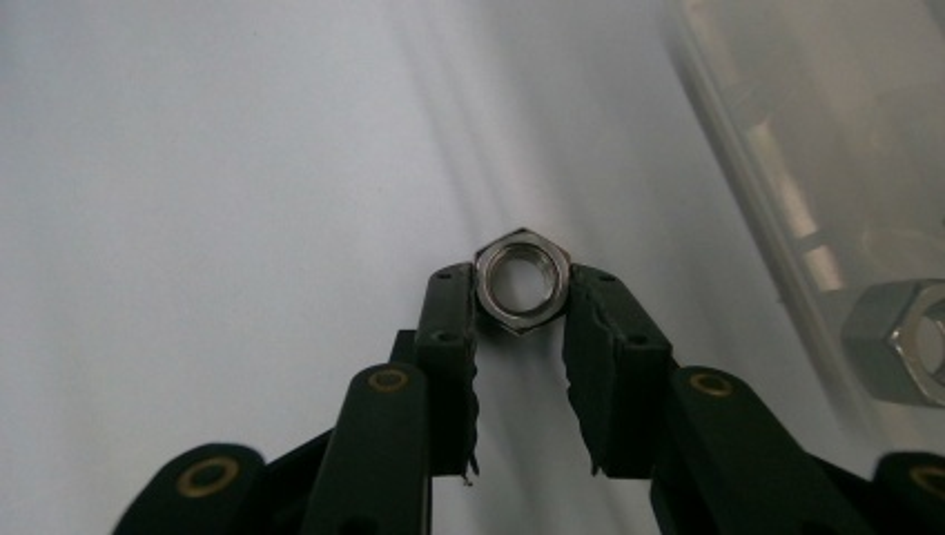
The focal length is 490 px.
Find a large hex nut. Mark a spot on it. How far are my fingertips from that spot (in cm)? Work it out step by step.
Where the fingertips would meet: at (510, 295), depth ≈ 11.2 cm
Large hex nut: at (894, 306), depth ≈ 8.4 cm
Forward = object depth - fingertip depth = 8.4 - 11.2 = -2.8 cm
Right of the fingertips ≈ 6.5 cm
Down from the fingertips ≈ 0.0 cm
Straight-line distance = √(forward² + right² + down²) = √((-2.8)² + 6.5² + 0.0²) = 7.1 cm
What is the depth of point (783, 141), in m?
0.120
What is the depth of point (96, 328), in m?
0.116
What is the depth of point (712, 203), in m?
0.118
